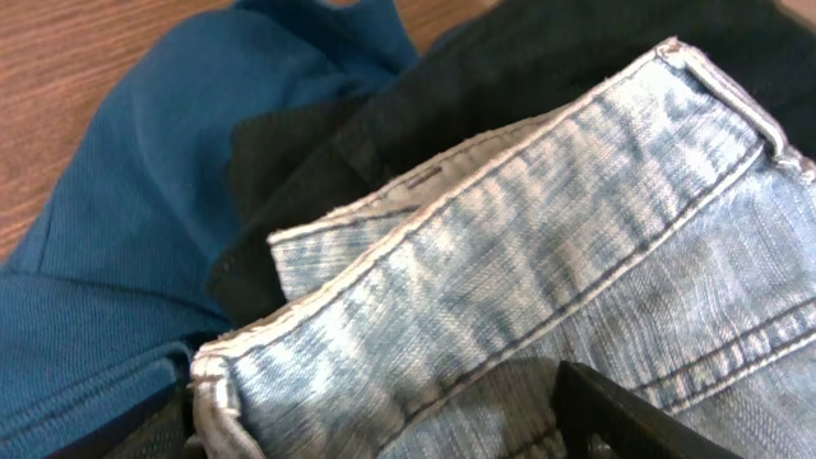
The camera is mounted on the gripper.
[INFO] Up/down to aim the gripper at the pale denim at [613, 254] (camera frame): up
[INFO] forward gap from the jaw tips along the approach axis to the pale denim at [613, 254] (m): 0.014
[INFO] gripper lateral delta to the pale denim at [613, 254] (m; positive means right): 0.049
